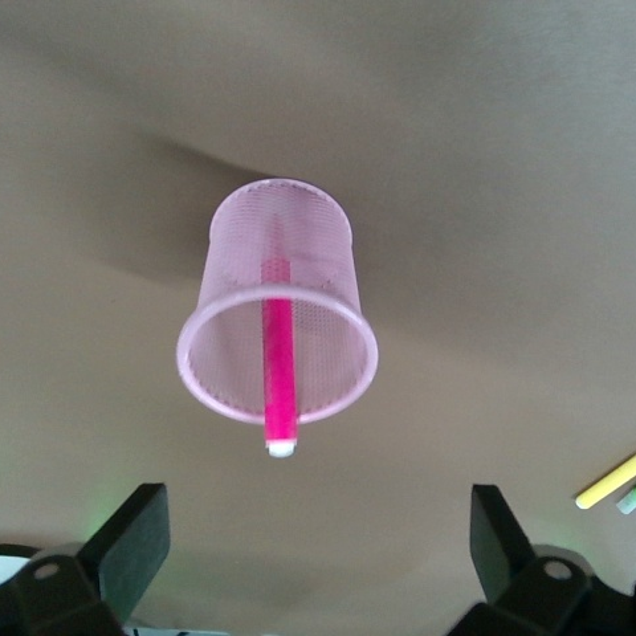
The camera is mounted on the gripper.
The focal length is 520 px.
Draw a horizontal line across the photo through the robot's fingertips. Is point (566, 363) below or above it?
above
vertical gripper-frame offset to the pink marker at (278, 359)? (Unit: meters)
0.039 up
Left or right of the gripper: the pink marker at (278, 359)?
left
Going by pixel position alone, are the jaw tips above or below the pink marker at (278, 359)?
below
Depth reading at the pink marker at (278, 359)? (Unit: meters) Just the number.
0.236
